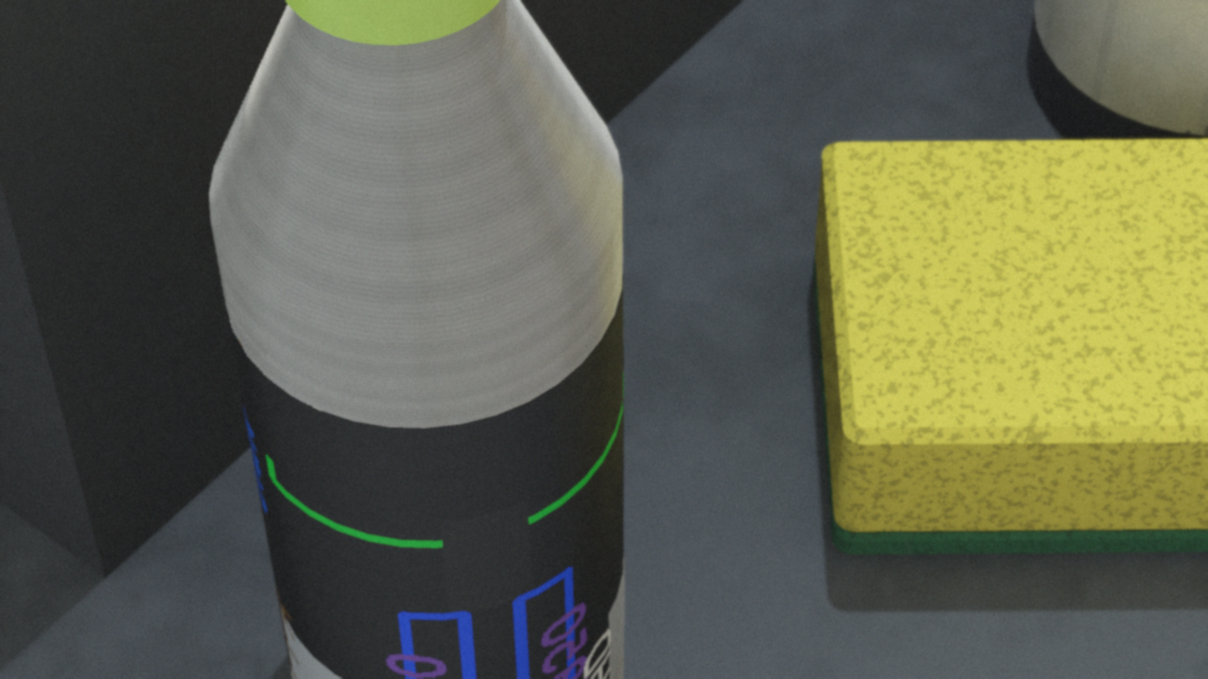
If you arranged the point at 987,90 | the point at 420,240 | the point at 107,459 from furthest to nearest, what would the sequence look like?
the point at 987,90
the point at 107,459
the point at 420,240

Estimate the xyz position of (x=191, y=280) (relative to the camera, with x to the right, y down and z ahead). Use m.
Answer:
(-0.069, -0.010, 0.448)

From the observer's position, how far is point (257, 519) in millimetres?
481

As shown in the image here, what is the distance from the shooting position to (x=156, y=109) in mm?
416

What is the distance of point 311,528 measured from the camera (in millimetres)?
388

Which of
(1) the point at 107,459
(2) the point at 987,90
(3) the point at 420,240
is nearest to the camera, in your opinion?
(3) the point at 420,240

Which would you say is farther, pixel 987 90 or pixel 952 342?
pixel 987 90

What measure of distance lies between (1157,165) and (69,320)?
19.6cm

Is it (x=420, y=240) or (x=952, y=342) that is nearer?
(x=420, y=240)

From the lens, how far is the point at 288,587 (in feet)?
1.35

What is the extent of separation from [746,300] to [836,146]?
0.04m

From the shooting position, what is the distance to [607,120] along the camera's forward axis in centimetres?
54.2

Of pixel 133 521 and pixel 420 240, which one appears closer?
pixel 420 240

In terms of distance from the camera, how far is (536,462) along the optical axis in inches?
14.73

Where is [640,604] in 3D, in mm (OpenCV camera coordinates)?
(6, 46, 469)

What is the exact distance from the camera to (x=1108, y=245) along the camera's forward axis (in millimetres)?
475

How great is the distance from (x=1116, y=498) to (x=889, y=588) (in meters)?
0.04

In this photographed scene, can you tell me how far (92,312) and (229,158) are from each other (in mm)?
83

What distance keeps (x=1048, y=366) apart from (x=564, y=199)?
0.14m

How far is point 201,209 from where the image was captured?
1.444 ft

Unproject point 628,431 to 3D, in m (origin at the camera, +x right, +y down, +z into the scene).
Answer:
(0.004, 0.017, 0.493)

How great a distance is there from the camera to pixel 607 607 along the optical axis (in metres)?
0.42
